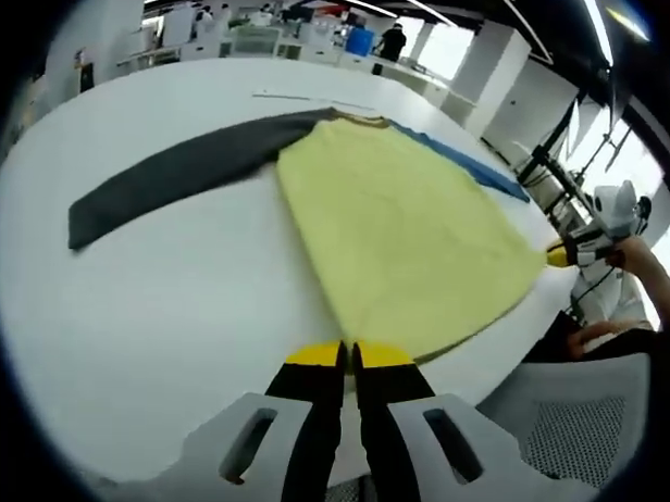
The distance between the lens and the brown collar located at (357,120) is three hundred seventy-eight millimetres.
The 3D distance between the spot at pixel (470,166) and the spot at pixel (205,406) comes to five hundred seventy-three millimetres.
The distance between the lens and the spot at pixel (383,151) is three hundred twenty-six millimetres.
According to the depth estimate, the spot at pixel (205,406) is one hundred four millimetres from the camera.
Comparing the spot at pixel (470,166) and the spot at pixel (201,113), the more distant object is the spot at pixel (470,166).
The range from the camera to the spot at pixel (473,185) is three hundred fifty-three millimetres.
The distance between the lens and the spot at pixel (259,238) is one hundred eighty-nine millimetres.
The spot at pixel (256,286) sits one hundred sixty-four millimetres from the camera.
